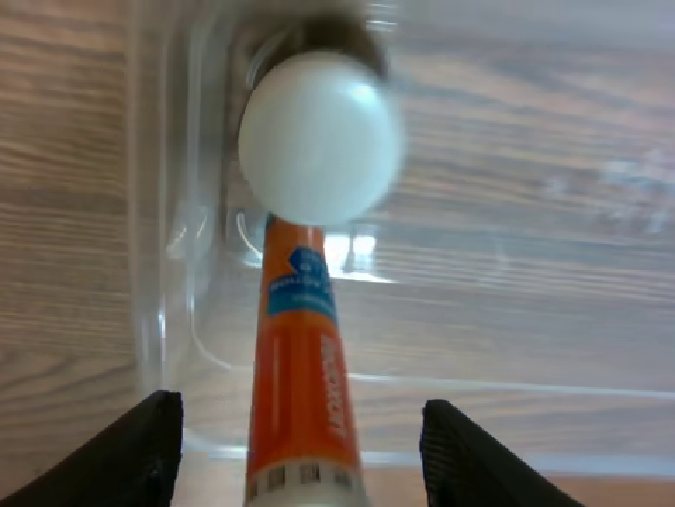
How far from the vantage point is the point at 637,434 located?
0.303 metres

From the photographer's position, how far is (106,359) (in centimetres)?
23.0

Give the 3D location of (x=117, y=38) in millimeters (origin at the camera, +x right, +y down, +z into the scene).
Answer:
(-84, -82, 167)

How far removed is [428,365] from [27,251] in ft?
0.693

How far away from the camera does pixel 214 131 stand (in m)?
0.187

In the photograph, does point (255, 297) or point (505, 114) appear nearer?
point (505, 114)

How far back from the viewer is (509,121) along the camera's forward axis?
0.661 ft

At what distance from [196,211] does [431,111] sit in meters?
0.110

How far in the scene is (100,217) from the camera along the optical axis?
19.7 cm

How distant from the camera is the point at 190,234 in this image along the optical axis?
0.674ft

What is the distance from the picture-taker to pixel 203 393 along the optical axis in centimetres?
24.8

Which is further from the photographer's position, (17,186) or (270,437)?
(17,186)

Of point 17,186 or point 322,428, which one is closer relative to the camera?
point 322,428

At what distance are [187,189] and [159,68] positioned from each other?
0.050 m

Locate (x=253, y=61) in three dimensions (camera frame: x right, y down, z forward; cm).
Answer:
(-3.3, -7.6, 17.7)

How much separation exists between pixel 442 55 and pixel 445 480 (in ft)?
0.522

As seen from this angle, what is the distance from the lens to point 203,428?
0.848 ft
